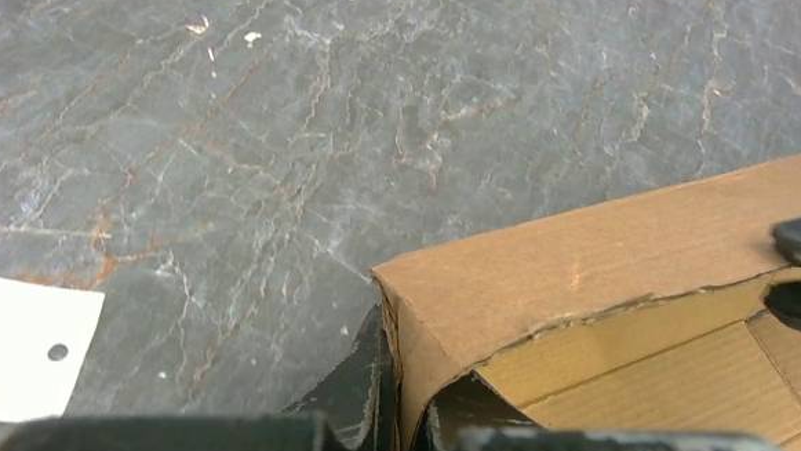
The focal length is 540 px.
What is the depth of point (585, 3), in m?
0.35
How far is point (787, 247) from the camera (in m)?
0.11
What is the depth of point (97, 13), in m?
0.24
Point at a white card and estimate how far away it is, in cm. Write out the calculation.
Location: (29, 333)
Endpoints: (12, 420), (34, 284)
Span in pixels = sqrt((34 - 12)**2 + (420 - 284)**2) = 138 px
Physical span ~ 4.5 cm
Distance = focal length * physical span / span in pixels = 540 * 4.5 / 138 = 17.6 cm
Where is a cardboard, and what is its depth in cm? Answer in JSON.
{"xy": [663, 323], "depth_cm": 22.0}
